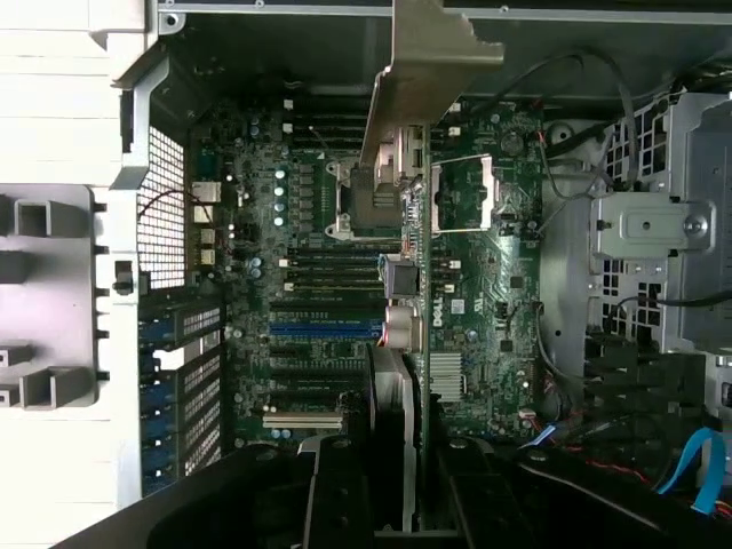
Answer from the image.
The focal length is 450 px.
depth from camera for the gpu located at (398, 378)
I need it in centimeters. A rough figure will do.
13 centimetres.
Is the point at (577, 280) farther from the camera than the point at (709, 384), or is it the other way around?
The point at (577, 280).
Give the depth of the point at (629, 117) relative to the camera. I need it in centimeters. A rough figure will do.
32 centimetres.
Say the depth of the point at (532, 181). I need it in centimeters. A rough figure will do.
41 centimetres.
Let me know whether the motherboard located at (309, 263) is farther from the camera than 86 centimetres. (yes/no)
No.
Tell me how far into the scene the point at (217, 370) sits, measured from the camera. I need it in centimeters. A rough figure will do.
39 centimetres.
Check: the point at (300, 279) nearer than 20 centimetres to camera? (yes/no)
No.
